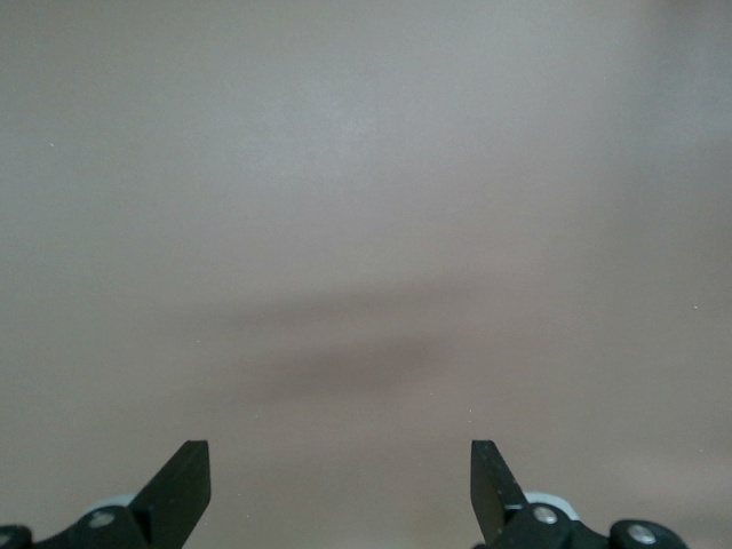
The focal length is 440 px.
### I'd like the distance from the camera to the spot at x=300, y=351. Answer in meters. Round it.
0.58

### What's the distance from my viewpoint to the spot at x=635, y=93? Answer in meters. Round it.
0.54

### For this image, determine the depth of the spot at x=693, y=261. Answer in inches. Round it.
23

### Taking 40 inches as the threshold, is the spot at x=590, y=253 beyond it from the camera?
no

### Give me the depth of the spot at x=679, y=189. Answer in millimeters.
565

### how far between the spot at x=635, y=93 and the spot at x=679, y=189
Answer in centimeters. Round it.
14

